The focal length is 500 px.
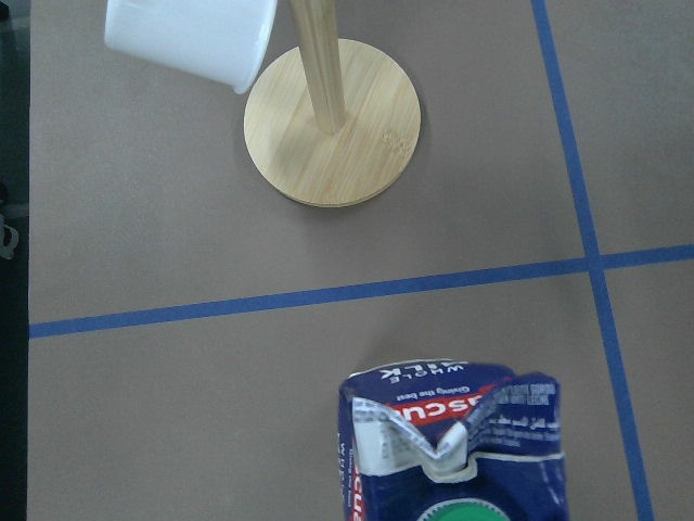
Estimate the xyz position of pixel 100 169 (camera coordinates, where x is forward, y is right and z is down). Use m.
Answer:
(0.371, -0.182, -0.069)

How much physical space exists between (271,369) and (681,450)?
27.0 cm

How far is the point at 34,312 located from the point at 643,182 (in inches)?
17.22

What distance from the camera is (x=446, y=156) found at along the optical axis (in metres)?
0.36

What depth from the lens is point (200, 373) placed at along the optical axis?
1.119 ft

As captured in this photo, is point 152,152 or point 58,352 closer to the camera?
point 58,352

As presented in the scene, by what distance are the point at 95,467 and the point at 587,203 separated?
37.8 centimetres

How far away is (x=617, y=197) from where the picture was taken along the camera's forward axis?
353mm

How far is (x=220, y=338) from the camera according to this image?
34.5cm

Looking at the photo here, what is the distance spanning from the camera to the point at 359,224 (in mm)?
356

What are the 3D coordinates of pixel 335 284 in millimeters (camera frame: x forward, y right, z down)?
(349, -8, 15)

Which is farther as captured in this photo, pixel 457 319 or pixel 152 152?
pixel 152 152

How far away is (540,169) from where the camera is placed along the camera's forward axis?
35.8 centimetres

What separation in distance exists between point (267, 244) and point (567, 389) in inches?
8.81

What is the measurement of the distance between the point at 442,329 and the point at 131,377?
0.700ft

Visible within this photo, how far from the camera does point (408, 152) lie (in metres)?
0.35

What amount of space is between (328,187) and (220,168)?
8.2cm

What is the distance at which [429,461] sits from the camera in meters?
0.14

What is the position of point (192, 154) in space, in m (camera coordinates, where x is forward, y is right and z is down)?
(0.371, -0.114, -0.080)

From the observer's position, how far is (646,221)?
34.9 centimetres

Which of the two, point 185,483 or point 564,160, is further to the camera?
point 564,160
